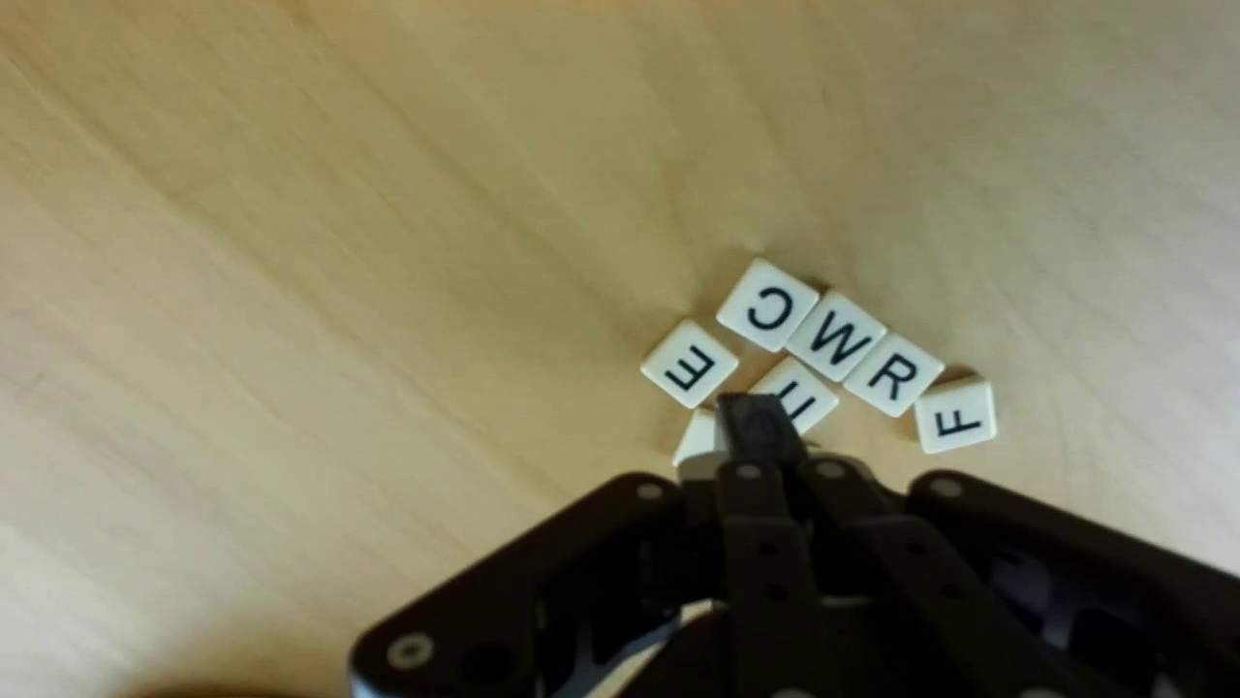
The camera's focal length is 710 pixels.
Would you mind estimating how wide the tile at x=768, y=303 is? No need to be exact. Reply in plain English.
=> The width across the tile at x=768, y=303 works out to 2 centimeters.
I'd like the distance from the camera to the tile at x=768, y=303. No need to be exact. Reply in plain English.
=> From the viewpoint of this photo, the tile at x=768, y=303 is 17 centimeters away.
